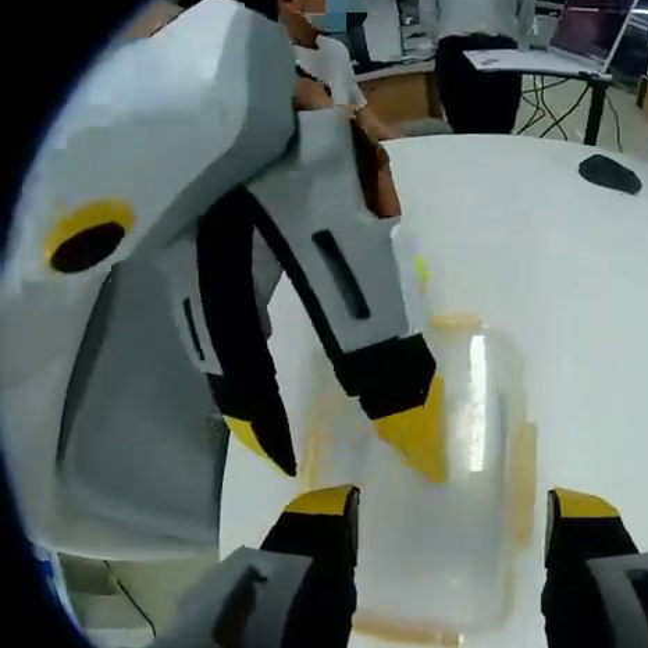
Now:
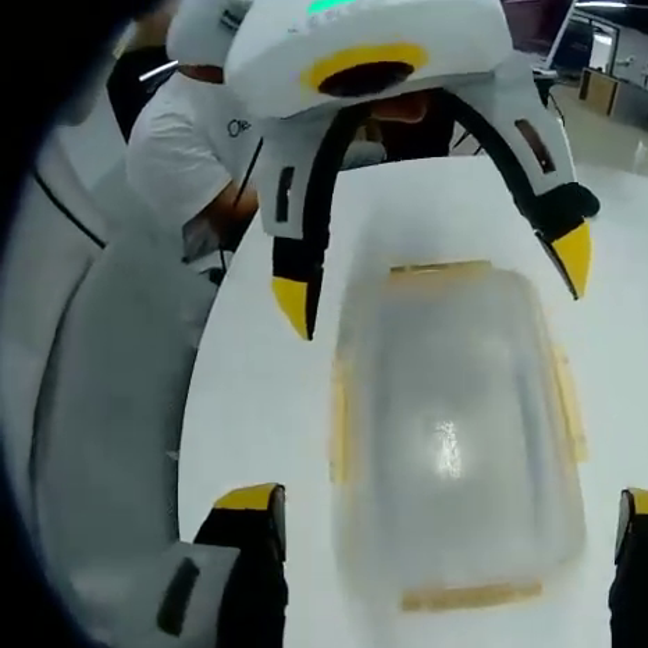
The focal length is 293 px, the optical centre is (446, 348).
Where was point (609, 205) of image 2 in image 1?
out of view
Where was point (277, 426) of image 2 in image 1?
hidden
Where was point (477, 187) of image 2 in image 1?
[543, 159]
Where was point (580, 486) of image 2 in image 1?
[621, 369]
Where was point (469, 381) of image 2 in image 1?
[537, 279]
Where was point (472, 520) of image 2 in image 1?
[535, 378]
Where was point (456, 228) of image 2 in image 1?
[527, 184]
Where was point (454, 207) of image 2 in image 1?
[525, 170]
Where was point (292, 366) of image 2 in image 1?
hidden
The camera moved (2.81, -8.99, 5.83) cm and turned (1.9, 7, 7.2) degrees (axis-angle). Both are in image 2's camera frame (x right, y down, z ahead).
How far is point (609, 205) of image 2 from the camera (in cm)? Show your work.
Same point in image 1: out of view, so can't triangulate
Estimated depth: about 33.2 cm
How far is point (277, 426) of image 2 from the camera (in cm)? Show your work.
Same point in image 1: hidden, so can't triangulate
Estimated depth: about 20.0 cm
